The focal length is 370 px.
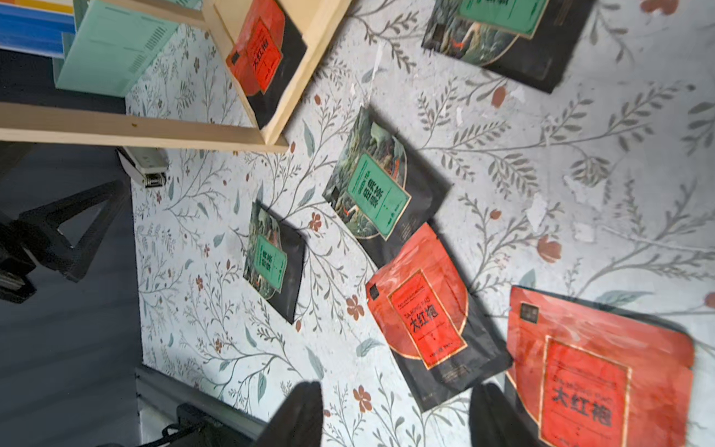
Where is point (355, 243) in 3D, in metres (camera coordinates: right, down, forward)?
(0.000, 0.013, 0.285)

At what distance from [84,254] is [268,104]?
18.6cm

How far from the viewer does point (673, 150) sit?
0.454ft

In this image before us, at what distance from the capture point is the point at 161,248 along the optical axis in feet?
1.90

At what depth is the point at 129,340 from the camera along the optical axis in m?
0.70

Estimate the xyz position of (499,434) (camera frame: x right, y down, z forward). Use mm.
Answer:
(30, 41, 78)

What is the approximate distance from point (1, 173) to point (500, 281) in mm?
297

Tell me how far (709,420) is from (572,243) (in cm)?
8.2

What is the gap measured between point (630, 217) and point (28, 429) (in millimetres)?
796

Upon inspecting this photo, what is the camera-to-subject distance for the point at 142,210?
63.4cm

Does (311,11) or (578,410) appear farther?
(311,11)

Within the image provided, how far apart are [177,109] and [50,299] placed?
0.36 m

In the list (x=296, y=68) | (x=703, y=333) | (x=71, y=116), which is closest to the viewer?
(x=703, y=333)

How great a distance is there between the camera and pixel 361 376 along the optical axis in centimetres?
29.2

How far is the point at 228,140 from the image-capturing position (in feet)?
0.98

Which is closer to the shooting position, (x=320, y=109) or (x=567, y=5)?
(x=567, y=5)

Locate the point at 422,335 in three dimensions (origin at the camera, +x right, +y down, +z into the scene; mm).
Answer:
(43, 66, 241)

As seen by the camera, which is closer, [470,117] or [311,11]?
[470,117]

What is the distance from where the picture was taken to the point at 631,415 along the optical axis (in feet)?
0.52

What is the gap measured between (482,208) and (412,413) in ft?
0.46

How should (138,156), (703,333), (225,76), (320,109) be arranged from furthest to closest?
1. (138,156)
2. (225,76)
3. (320,109)
4. (703,333)

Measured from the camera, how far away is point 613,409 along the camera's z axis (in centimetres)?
16.3

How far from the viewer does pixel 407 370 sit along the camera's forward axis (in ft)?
0.84
